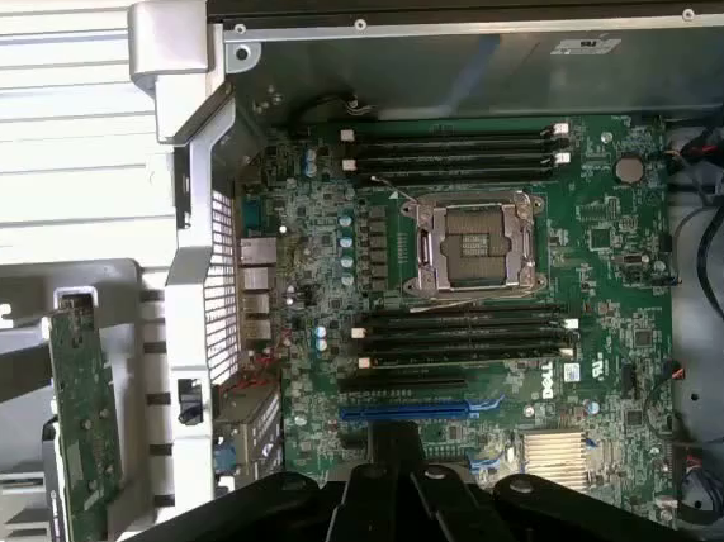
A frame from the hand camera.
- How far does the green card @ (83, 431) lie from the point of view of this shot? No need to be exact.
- 0.31 metres
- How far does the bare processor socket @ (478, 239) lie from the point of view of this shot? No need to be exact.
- 0.36 metres
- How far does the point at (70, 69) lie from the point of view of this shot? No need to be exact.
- 0.38 metres
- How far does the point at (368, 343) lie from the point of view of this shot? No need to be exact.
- 0.35 metres
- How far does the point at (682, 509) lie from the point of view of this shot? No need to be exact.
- 0.36 metres
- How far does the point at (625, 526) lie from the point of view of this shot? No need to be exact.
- 0.09 metres
